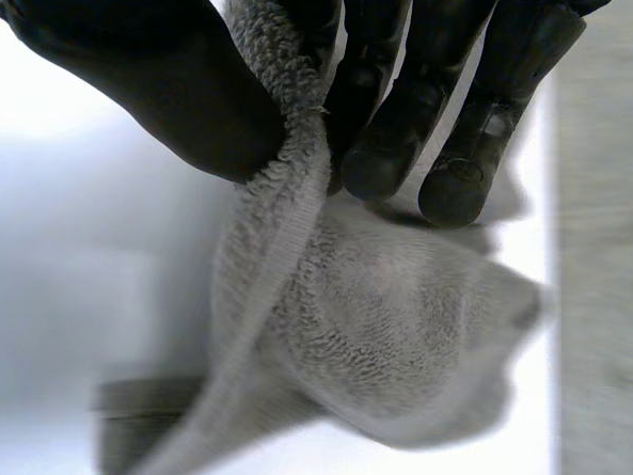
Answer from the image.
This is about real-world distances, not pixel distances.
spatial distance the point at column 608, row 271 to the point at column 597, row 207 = 0.087 m.
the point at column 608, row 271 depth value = 0.521 m.
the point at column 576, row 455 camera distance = 0.502 m.
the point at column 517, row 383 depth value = 0.481 m.
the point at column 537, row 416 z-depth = 0.503 m.
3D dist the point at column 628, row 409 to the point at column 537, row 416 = 0.095 m.
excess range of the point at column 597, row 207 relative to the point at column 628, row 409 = 0.073 m.
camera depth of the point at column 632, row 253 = 0.507 m.
